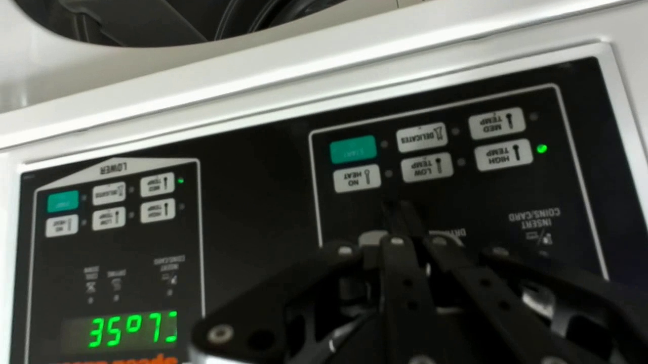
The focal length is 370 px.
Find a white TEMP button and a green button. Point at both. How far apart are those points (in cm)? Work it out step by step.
White TEMP button: pixel (498, 155), depth ≈ 17.3 cm
Green button: pixel (354, 149), depth ≈ 19.1 cm
Gap across the image ≈ 6.6 cm
Depth gap = 19.1 - 17.3 = 1.8 cm
Distance = sqrt(gap across the image^2 + depth gap^2) = sqrt(6.6^2 + 1.8^2) = 6.8 cm
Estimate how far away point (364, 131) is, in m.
0.192
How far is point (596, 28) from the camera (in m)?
0.172
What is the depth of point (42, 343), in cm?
22.1
